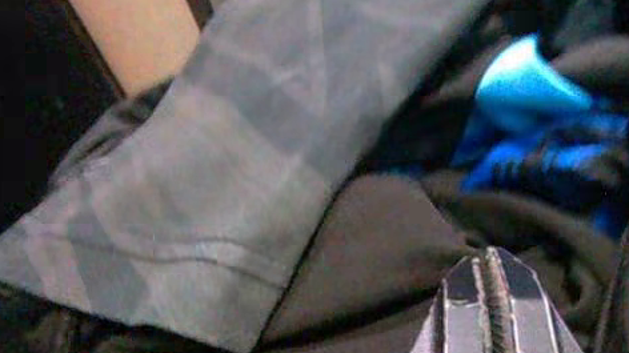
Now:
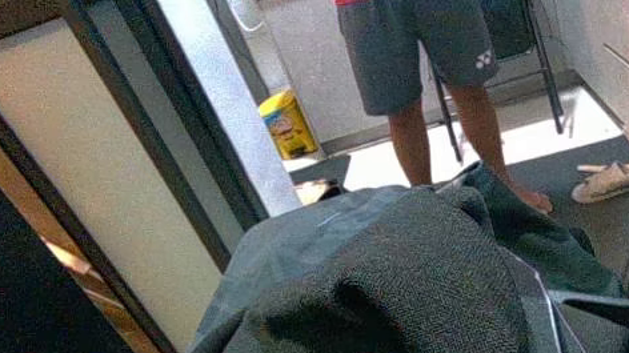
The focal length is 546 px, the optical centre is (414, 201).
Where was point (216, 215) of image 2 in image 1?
[216, 0]
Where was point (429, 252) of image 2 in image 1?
moved
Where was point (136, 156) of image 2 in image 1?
out of view
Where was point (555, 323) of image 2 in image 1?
on the gripper
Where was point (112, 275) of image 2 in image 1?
[92, 49]
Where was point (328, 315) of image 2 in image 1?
on the gripper
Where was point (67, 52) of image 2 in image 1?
out of view
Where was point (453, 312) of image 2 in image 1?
moved
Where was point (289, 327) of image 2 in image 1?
on the gripper
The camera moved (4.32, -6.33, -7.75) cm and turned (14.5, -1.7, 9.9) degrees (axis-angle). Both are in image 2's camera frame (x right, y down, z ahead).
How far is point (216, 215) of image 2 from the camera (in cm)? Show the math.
Match in image 1: (216, 0)
Lens distortion: small
Without the rotation = (216, 0) rotated by (-14.5, 1.7, -9.9) degrees = (225, 180)
Disparity in y = 180 − 215 = -35 px
Pixels from centre = 180 − 201 = -21 px
Depth = (focal length × move down − pixels from centre × move ahead) ÷ disparity = (546 × (-6.33) − (-21) × (-7.75)) ÷ (-35) = (-3456.18 − 162.75) ÷ (-35) = -3618.93 ÷ (-35) = 103.4 cm
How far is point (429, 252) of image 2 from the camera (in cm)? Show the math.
Match in image 1: it moved, so can't triangulate
Estimated depth ≈ 8.0 cm
